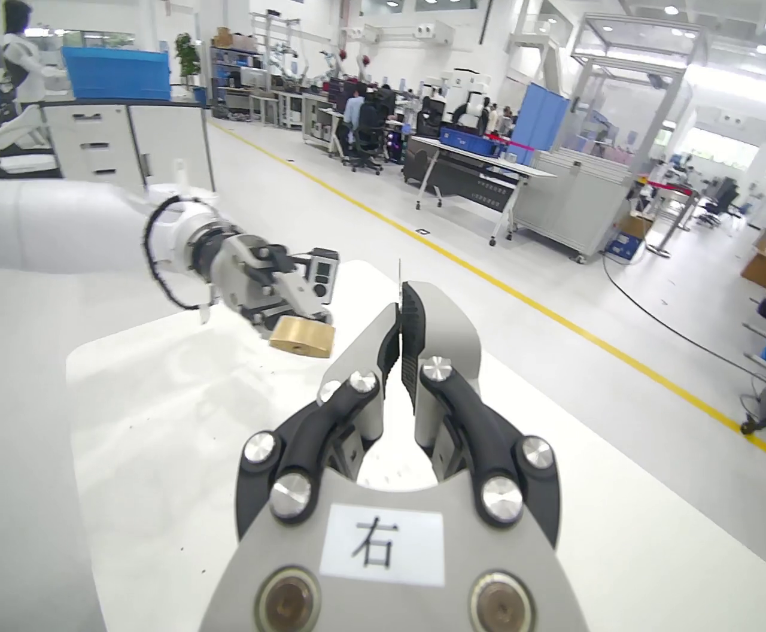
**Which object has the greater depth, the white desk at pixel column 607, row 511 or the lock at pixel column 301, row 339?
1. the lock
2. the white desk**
2

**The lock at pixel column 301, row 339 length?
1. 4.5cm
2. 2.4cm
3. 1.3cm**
1

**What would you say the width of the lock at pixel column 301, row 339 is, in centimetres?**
2.7cm.

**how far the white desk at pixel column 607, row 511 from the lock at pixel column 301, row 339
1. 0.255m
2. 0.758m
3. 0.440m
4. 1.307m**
3

